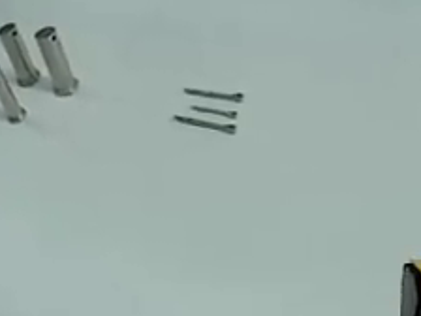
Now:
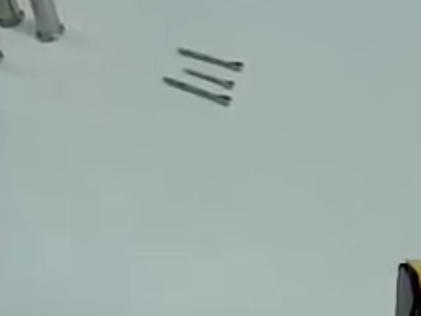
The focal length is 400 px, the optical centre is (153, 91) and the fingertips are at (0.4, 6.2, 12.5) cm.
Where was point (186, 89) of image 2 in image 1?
[194, 123]
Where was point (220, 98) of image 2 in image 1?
[226, 128]
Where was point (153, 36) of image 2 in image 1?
[159, 80]
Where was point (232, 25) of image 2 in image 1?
[231, 61]
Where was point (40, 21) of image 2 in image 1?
[56, 78]
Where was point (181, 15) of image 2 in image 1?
[182, 57]
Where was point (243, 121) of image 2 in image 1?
[248, 148]
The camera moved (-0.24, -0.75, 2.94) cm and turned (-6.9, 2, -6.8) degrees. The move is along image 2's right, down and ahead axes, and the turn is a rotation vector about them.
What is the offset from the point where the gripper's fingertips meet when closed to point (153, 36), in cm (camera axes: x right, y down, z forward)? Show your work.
In image 1: (159, 80)
Lens distortion: small
Without the rotation = (159, 80) rotated by (6.9, -2, 6.8) degrees = (149, 31)
Parallax in y = 31 - 36 = -5 px, too small to triangulate
Depth by eye ≈ 33.2 cm
Right of the camera = (x - centre x) · depth / focal length = (153 - 153) · 33.2 / 400 = 0.0 cm
Down from the camera = (y - centre y) · depth / focal length = (36 - 91) · 33.2 / 400 = -4.6 cm
From the fingertips = (right, down, depth) - fingertips = (0.0, -4.6, 33.2) - (0.4, 6.2, 12.5) = (-0.4, -10.8, 20.7) cm
Between the fingers? no
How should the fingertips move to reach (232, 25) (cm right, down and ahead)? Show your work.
In image 1: (231, 61)
Lens distortion: small
Without the rotation = (231, 61) rotated by (6.9, -2, 6.8) degrees = (224, 21)
Parallax in x = 224 - 232 = -8 px, too small to triangulate
Depth by eye ≈ 33.6 cm
Right of the camera ≈ 6.8 cm
Down from the camera ≈ -5.7 cm
From the fingertips = (right, down, depth) - fingertips = (6.8, -5.7, 33.6) - (0.4, 6.2, 12.5) = (6.4, -11.9, 21.1) cm
Between the fingers? no
